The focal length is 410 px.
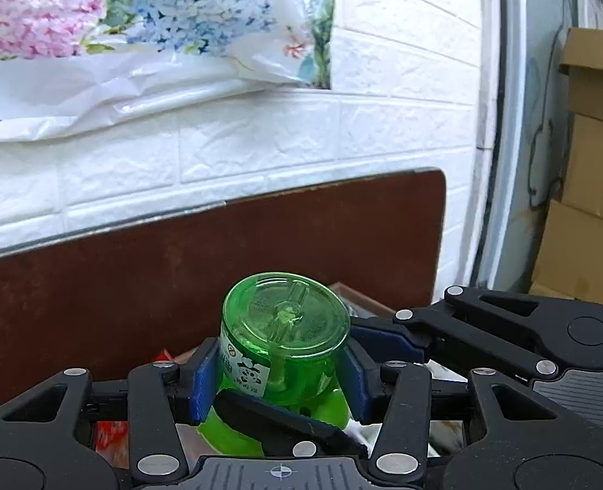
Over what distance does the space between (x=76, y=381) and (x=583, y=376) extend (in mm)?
150

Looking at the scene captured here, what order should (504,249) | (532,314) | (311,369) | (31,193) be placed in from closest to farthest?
1. (311,369)
2. (532,314)
3. (31,193)
4. (504,249)

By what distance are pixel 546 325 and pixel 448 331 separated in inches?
1.55

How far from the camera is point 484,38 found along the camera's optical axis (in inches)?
25.09

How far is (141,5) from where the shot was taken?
0.23 metres

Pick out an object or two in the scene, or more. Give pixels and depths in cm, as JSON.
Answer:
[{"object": "brown board", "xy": [43, 315], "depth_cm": 25.0}, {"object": "green bottle", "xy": [286, 331], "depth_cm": 12.2}, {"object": "floral plastic bag", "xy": [71, 16], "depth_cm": 19.3}]

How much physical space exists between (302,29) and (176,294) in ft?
0.78

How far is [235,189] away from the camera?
37.3cm

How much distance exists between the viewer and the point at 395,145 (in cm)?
52.9

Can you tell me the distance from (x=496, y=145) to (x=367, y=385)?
32.22 inches

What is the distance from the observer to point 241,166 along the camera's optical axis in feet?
1.22

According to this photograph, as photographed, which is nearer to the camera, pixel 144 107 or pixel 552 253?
pixel 144 107

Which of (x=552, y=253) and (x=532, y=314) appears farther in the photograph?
(x=552, y=253)

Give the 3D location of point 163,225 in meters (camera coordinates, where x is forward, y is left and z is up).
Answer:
(0.299, 0.106, 0.015)

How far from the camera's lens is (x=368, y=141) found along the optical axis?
1.596 ft

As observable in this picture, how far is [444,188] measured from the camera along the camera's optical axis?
56.4 centimetres

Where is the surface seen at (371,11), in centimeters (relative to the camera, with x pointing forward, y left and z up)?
(42.7, -8.8, 28.1)

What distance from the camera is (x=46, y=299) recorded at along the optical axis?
0.25 m
